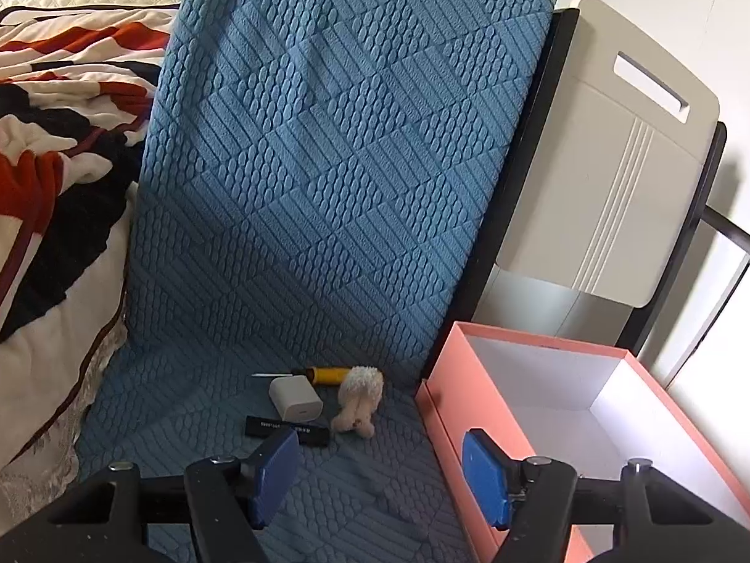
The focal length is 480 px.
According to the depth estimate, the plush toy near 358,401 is 0.459 m from the camera.
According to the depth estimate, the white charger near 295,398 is 0.455 m from the camera.
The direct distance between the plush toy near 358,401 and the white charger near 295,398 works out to 0.062 m.
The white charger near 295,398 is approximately 0.051 m in width.
